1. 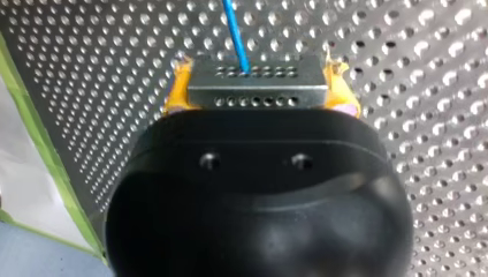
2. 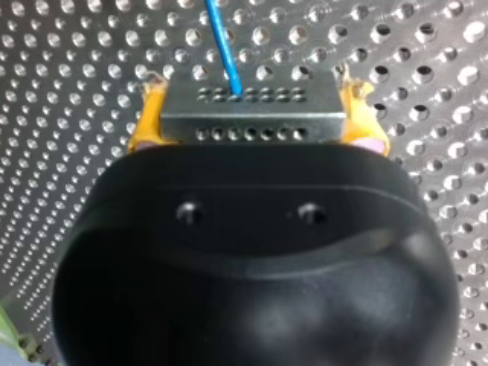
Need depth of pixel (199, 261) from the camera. Roughly 0.067 meters
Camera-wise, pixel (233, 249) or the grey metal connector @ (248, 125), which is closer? Pixel (233, 249)
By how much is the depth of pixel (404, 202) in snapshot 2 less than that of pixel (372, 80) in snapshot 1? 0.171 meters
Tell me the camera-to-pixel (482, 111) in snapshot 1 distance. Roughly 0.233 meters
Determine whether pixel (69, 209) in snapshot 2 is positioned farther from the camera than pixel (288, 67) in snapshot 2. Yep
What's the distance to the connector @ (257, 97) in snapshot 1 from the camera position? Roughly 0.120 meters
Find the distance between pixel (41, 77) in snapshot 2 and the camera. Roughly 0.313 meters
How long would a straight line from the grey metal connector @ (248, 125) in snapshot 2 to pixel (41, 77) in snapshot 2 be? Roughly 0.247 meters
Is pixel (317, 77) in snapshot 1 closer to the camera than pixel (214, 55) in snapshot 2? Yep
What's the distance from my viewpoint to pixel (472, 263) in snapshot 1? Roughly 0.306 meters
